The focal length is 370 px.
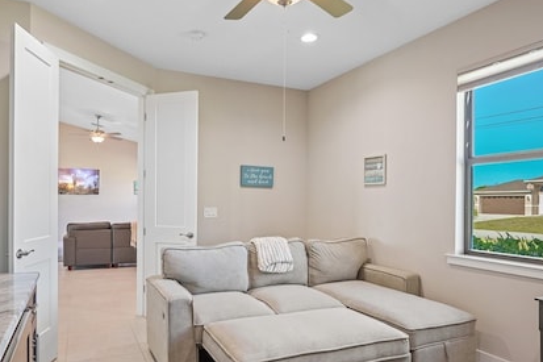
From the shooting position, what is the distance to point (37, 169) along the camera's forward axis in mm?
2614

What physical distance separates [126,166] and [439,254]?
7816 mm

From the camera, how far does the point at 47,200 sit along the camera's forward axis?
277cm

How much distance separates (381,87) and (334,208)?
1.45 metres

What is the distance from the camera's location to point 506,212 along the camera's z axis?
10.0 ft

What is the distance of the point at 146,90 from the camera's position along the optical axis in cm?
406

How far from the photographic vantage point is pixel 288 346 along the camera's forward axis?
81.1 inches

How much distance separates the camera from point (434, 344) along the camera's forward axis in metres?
2.60

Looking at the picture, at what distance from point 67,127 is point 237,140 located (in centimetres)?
587

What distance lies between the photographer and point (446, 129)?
10.9ft

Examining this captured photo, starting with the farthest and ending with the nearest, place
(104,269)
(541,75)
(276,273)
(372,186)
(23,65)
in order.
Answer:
(104,269) > (372,186) > (276,273) > (541,75) > (23,65)

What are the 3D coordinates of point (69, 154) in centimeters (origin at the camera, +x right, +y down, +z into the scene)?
(-480, -62, 846)

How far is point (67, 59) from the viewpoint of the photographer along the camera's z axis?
306 cm

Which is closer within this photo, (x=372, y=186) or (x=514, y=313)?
(x=514, y=313)

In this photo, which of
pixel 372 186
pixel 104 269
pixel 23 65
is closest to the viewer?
pixel 23 65

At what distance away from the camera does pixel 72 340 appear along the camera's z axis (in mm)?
3157

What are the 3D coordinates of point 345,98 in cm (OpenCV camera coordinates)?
(83, -95, 451)

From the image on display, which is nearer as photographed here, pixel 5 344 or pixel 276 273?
pixel 5 344

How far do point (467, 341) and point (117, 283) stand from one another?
189 inches

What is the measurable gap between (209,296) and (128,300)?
2319mm

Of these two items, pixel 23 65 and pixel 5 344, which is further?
pixel 23 65

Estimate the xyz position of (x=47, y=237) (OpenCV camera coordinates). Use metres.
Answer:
(-1.75, 0.44, 2.75)

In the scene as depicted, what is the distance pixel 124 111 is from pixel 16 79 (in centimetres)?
396
